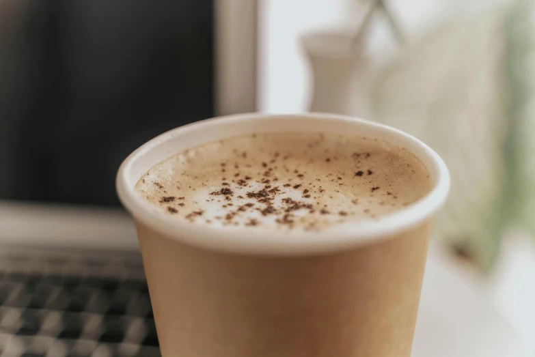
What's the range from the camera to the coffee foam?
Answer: 21.3 centimeters
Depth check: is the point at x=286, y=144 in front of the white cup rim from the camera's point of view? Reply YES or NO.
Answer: NO
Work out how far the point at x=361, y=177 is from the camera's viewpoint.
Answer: 21.2 centimeters
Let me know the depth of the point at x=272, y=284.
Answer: 16.3 centimeters
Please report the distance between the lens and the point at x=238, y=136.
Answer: 22.5 centimeters
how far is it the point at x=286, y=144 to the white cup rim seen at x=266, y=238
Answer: 7.3 centimeters
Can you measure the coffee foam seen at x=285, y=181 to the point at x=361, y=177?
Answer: 2.2 centimeters
